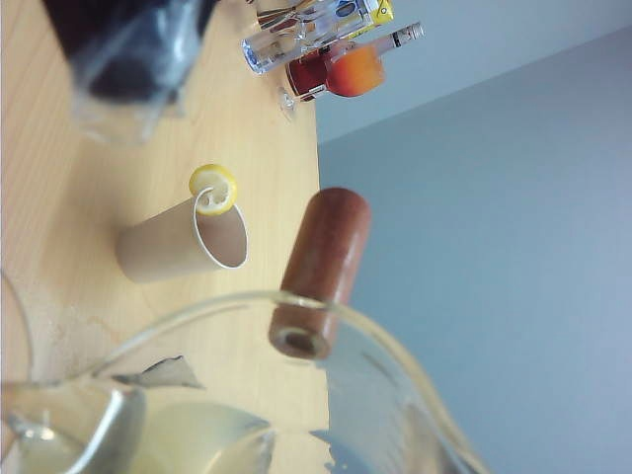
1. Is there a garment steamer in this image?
no
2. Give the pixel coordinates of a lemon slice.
(209, 185)
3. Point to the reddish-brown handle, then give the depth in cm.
(321, 268), 10.3 centimeters
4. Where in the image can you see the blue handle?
This photo doesn't show any blue handle.
